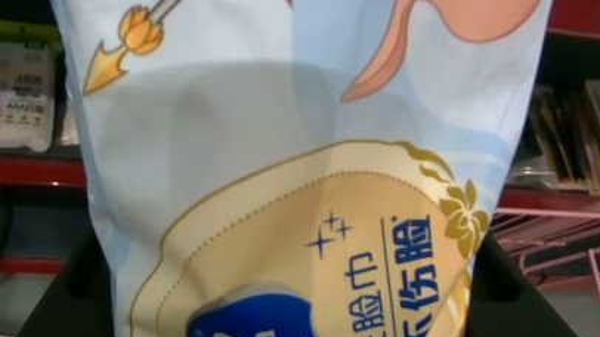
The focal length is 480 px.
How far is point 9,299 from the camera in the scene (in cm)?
96.6

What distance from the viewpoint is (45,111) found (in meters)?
0.659

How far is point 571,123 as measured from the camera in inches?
38.20

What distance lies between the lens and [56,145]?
25.67 inches

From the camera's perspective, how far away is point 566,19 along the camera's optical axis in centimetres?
46.5

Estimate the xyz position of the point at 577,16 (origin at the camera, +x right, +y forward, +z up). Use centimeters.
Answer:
(24.5, 46.4, 13.6)

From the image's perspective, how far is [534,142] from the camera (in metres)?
0.878

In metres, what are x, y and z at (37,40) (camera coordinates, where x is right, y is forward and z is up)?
(-0.414, 0.707, 0.203)

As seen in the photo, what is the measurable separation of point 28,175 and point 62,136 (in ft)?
0.238

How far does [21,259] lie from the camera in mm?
938

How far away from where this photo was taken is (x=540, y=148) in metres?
0.872

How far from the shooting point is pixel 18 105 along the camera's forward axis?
2.109 feet

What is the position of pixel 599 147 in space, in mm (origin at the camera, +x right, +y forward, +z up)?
(536, 945, 38)
